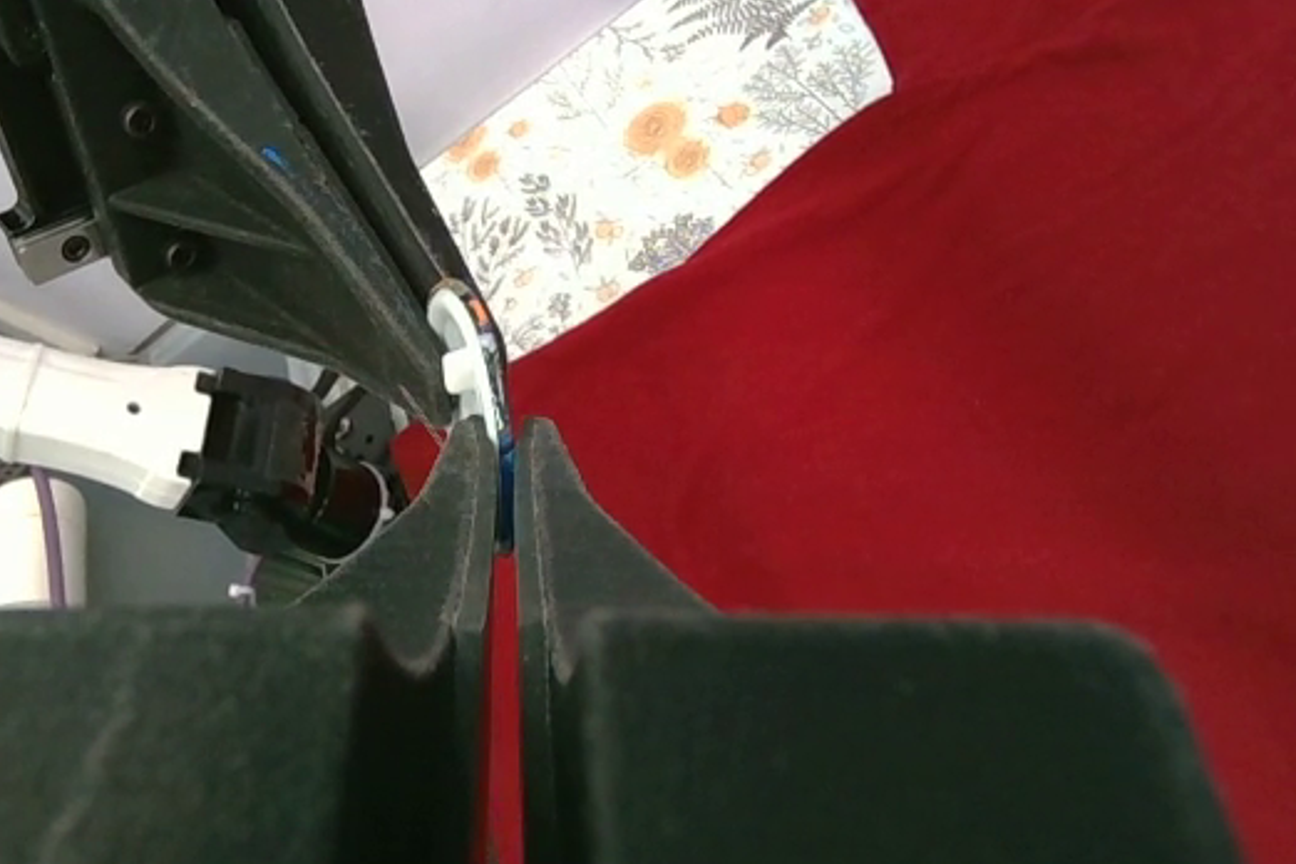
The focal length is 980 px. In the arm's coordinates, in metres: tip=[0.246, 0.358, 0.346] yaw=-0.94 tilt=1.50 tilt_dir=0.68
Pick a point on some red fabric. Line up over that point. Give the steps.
Red fabric: at (984, 368)
Spot straight below the gripper: (983, 771)
Gap right in the image: about 0.044 m
Gap up in the image: about 0.164 m
Image right, in the arm's axes = (cos(yaw), sin(yaw)) = (cos(-0.94), sin(-0.94)) = (0.590, -0.808)
Image up, in the arm's axes = (-sin(yaw), cos(yaw)) = (0.808, 0.590)
Move = gap right * image right + gap up * image up = 0.044 * (0.590, -0.808) + 0.164 * (0.808, 0.590) = (0.158, 0.061) m
Goal = tip + move = (0.246, 0.358) + (0.158, 0.061) = (0.404, 0.419) m
Distance to move = sqrt(0.158^2 + 0.061^2) = 0.169 m
Lined up to begin with (within 0.02 m)? 0.169 >= 0.02, so no
